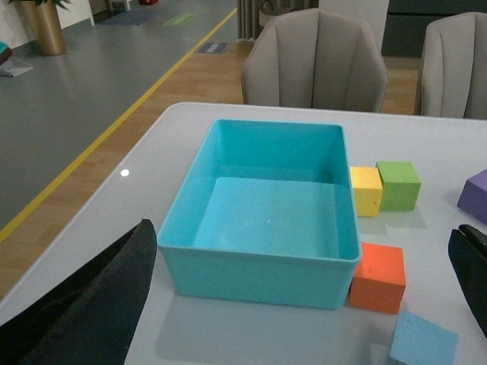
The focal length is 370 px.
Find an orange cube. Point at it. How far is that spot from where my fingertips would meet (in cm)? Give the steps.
Where the fingertips would meet: at (298, 235), depth ~ 10.2 cm
Orange cube: at (378, 275), depth ~ 42.5 cm
Forward = object depth - fingertip depth = 42.5 - 10.2 = 32.3 cm
Right of the fingertips ~ 12.1 cm
Down from the fingertips ~ 11.5 cm
Total distance = sqrt(forward**2 + right**2 + down**2) = sqrt(32.3**2 + 12.1**2 + 11.5**2) = 36.4 cm
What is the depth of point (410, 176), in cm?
58.9
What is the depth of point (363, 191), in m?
0.570
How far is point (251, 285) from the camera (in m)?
0.439
